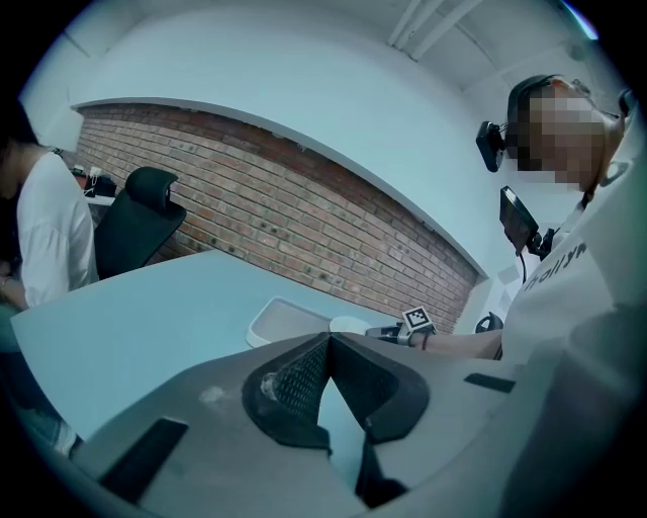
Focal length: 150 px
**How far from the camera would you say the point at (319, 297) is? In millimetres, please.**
roughly 749 mm

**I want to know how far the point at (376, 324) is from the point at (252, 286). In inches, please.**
roughly 24.0 in

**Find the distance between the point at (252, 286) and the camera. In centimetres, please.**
roughly 52.7 cm

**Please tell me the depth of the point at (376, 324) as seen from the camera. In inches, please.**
roughly 28.4 in

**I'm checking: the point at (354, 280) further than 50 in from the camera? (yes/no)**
no

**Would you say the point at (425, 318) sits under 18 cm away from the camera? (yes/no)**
no

